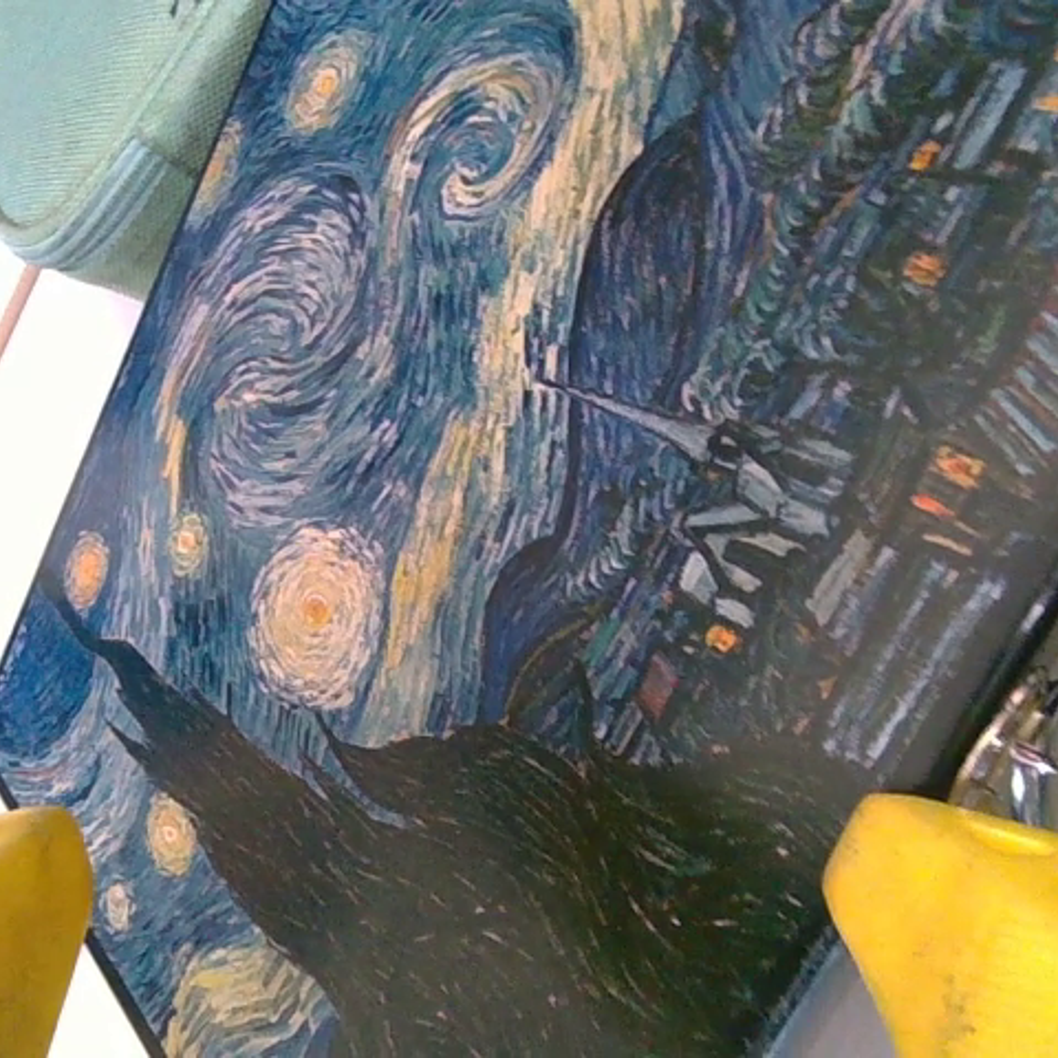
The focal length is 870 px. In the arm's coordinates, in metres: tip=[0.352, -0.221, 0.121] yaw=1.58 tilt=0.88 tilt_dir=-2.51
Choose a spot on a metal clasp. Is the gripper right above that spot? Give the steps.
Metal clasp: at (1010, 770)
Spot straight below the gripper: (573, 829)
Gap right in the picture ~ 0.049 m
Gap up in the picture ~ 0.008 m
Picture right, in the arm's axes = (cos(yaw), sin(yaw)) = (cos(1.58), sin(1.58)) = (-0.009, 1.000)
Picture up, in the arm's axes = (-sin(yaw), cos(yaw)) = (-1.000, -0.009)
Move = gap right * picture right + gap up * picture up = 0.049 * (-0.009, 1.000) + 0.008 * (-1.000, -0.009) = (-0.008, 0.049) m
Goal = tip + move = (0.352, -0.221) + (-0.008, 0.049) = (0.344, -0.172) m
Distance to move = sqrt((-0.008)**2 + 0.049**2) = 0.050 m
Lined up (within 0.02 m)? 0.050 >= 0.02, so no
